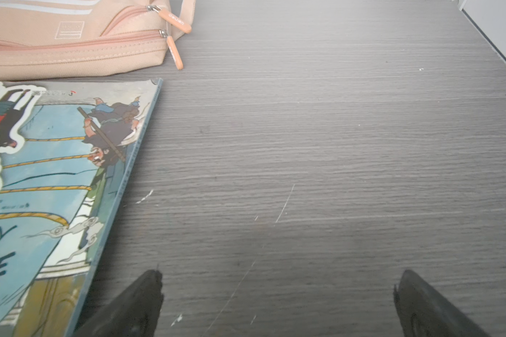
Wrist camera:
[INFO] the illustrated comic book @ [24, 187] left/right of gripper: left
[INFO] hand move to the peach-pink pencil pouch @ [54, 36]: 215 mm left, then 67 mm up, then 187 mm forward
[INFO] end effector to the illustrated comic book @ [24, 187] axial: 67 mm
